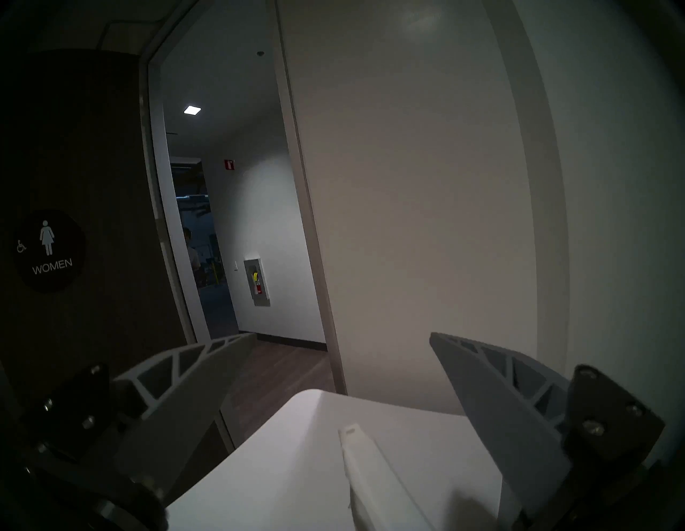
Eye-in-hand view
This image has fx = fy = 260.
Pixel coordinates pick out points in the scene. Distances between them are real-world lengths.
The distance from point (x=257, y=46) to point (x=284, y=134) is 92 centimeters.
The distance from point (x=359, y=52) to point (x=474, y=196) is 36 centimeters.
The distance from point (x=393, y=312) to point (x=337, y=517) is 37 centimeters.
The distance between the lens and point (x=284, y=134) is 243 centimeters.
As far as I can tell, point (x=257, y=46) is 154 centimeters from the camera.
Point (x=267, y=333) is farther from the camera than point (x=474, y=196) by 296 centimeters.
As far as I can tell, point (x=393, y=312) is 55 centimeters from the camera.
